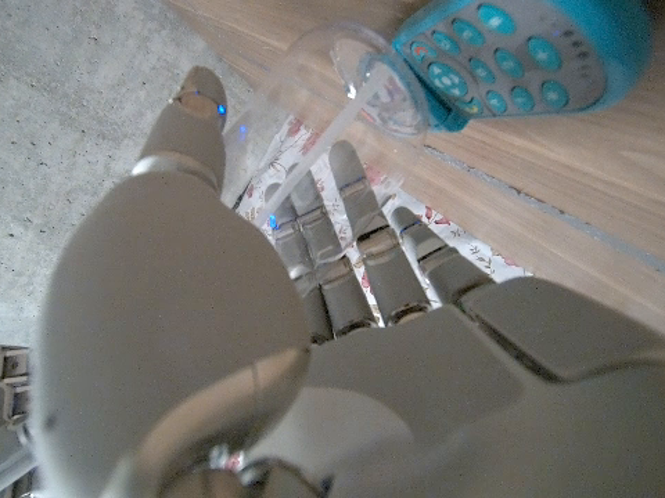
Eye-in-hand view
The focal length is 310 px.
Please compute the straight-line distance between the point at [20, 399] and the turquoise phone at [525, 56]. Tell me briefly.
~11.1 inches
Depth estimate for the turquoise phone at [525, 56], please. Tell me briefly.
It's about 4.0 inches away.
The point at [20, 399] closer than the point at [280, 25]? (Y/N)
Y
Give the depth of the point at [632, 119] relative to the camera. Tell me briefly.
Maybe 5.1 inches.
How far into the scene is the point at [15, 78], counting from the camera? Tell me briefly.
That's 20.1 inches.
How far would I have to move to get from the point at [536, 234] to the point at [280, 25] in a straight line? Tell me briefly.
Estimated: 11.6 inches.
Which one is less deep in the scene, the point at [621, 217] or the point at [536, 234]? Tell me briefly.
The point at [621, 217] is nearer.
